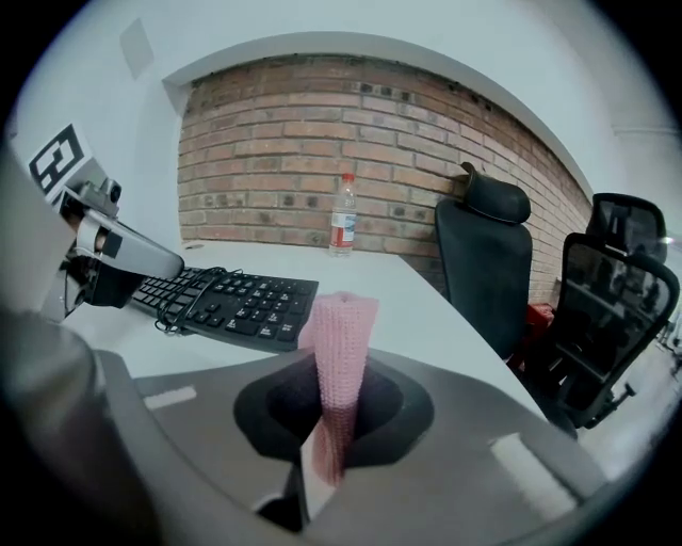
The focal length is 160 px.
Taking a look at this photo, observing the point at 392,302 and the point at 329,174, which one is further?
the point at 329,174

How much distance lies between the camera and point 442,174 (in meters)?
0.46

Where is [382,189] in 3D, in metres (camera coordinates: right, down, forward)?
(0.133, -0.253, 0.487)

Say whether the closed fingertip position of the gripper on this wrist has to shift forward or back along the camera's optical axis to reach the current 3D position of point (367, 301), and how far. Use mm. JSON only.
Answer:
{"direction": "back", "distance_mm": 25}

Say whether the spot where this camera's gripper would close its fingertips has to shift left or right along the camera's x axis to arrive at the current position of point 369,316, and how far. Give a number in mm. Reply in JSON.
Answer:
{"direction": "right", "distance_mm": 21}

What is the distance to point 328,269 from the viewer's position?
372 mm

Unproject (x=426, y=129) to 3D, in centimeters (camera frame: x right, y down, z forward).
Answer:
(29.1, -46.8, 41.1)

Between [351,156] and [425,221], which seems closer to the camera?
[351,156]

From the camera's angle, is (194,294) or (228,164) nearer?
(194,294)

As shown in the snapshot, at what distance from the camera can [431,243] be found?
1.801 ft

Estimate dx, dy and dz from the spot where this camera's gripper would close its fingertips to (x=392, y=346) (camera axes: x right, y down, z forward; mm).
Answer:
(66, 39, 64)

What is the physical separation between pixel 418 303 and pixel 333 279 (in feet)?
0.55

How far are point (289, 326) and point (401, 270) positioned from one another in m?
0.34

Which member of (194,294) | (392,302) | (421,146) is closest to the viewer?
(194,294)

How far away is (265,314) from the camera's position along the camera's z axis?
0.541 ft

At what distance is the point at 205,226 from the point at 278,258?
0.40 meters

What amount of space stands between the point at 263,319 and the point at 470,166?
62.2 centimetres

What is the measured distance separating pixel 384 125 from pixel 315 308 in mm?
604

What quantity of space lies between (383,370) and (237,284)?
0.720 feet

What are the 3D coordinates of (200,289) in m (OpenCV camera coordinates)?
(-0.198, 0.032, 0.184)

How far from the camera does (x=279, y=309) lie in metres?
0.17

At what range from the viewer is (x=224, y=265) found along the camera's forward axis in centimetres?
33.6

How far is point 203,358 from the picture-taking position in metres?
0.12

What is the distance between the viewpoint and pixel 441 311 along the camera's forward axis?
0.784 ft

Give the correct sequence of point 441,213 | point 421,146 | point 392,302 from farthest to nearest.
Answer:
point 421,146, point 441,213, point 392,302

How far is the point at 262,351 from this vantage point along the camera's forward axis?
0.469ft

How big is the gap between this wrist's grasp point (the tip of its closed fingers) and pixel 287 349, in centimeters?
5.3
